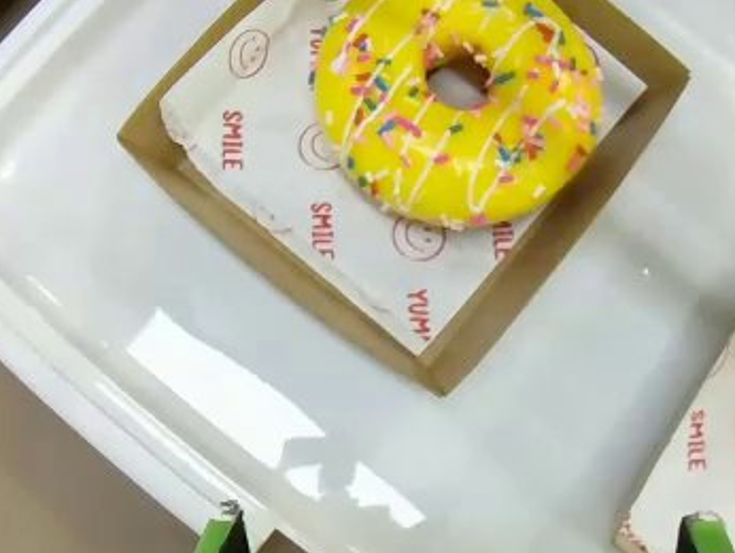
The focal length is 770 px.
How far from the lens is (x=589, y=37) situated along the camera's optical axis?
0.256m

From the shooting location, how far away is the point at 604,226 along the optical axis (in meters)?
0.263

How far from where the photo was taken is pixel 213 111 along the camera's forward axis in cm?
25.8

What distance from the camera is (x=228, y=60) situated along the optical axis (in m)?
0.252

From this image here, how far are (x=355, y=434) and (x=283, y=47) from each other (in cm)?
13.5

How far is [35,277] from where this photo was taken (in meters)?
0.247

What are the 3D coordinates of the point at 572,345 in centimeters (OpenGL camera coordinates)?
(6.9, -2.3, -25.3)

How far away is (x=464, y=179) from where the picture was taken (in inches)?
9.05

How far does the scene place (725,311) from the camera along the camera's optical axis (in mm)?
258

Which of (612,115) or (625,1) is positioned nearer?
(612,115)

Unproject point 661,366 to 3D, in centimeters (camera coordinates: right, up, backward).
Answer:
(10.2, -3.1, -25.3)

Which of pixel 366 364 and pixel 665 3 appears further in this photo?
pixel 665 3

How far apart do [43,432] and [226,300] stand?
8.0 cm

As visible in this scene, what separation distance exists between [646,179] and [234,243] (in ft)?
0.486

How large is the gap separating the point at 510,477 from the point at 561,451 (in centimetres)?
1.9

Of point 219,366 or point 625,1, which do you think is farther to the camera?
point 625,1

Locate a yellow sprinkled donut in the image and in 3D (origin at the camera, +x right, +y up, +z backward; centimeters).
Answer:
[462, 90], at (3.1, 6.3, -25.5)

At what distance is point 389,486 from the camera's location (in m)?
0.240
